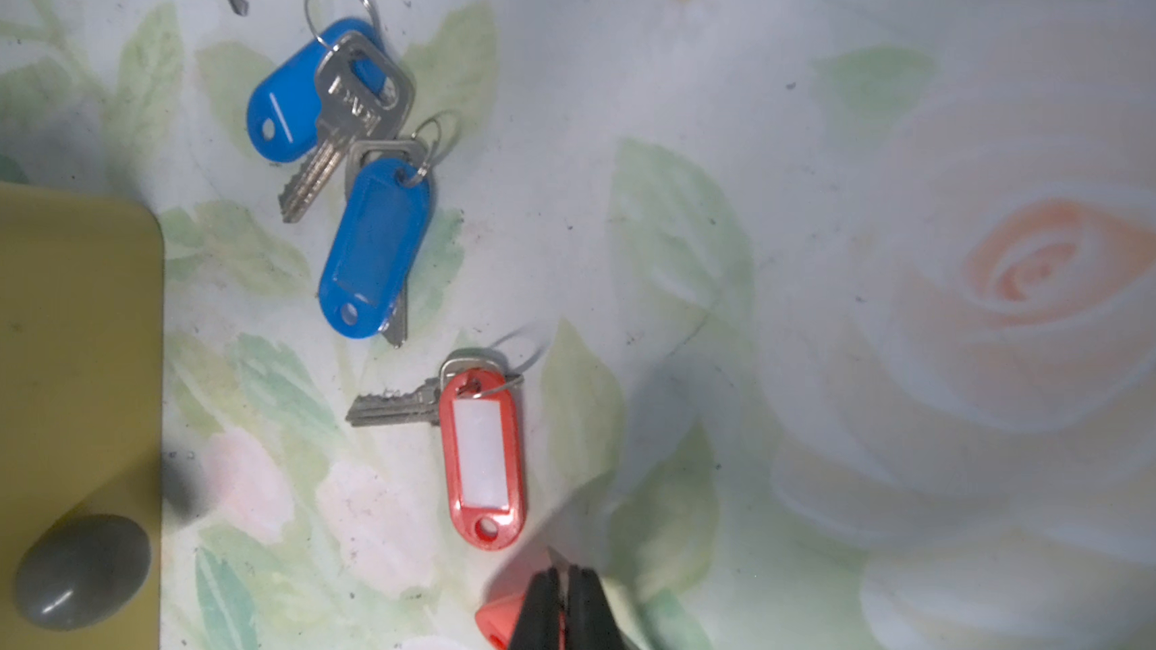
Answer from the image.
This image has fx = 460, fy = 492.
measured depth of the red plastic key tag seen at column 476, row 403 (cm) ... 12.4
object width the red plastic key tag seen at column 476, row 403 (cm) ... 2.2
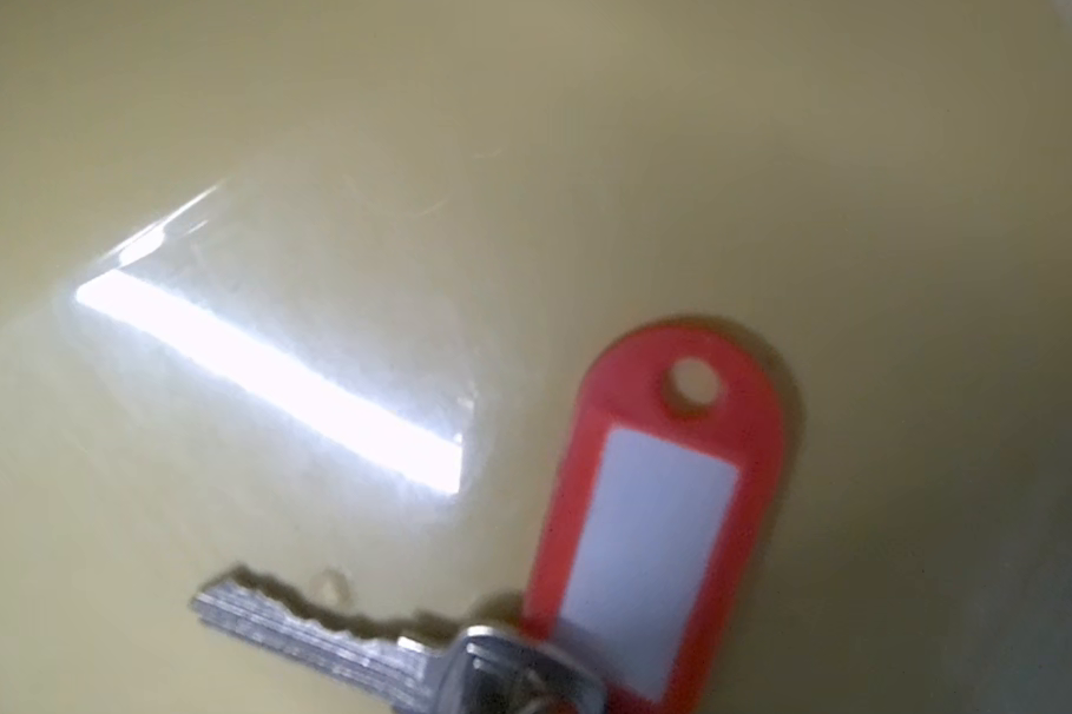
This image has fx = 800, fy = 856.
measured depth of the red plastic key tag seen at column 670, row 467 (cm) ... 8.8
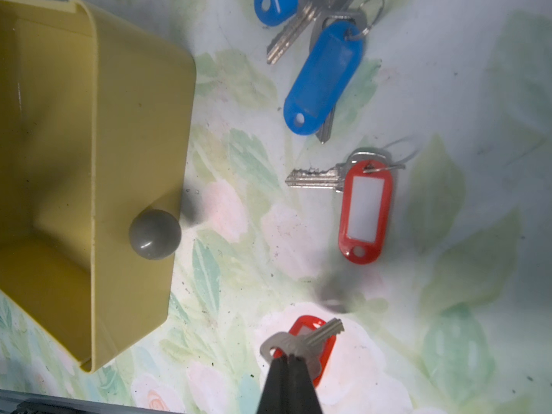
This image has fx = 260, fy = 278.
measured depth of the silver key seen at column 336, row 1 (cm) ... 11.5
